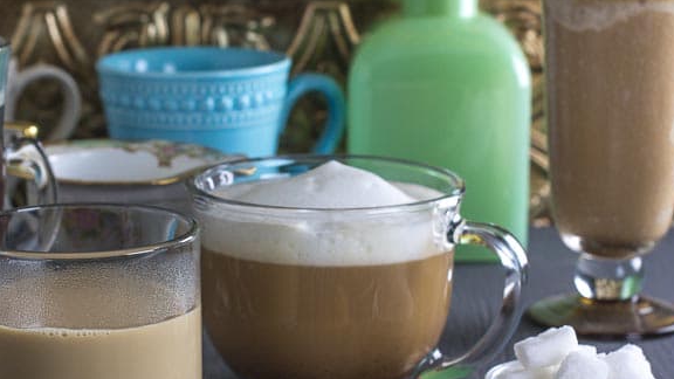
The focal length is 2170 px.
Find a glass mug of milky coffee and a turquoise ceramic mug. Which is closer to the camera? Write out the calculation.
Glass mug of milky coffee: pixel (66, 357), depth ≈ 76.3 cm
Turquoise ceramic mug: pixel (212, 98), depth ≈ 110.4 cm
Comparison: 76.3 < 110.4
Answer: glass mug of milky coffee
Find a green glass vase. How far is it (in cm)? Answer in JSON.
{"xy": [448, 89], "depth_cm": 107.4}
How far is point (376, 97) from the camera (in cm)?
109.0
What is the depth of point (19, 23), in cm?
121.9
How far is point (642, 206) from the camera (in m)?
0.975
